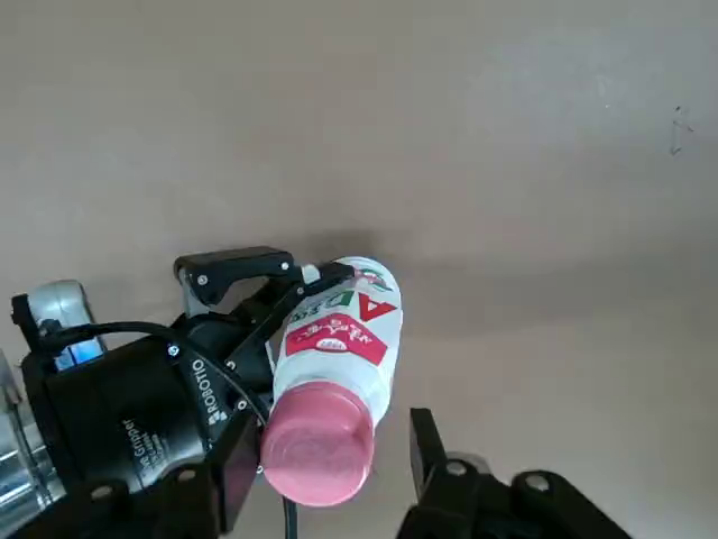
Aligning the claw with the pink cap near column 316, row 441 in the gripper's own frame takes 0.7 centimeters to the left and 0.3 centimeters down.
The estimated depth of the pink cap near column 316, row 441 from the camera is 14.9 centimeters.
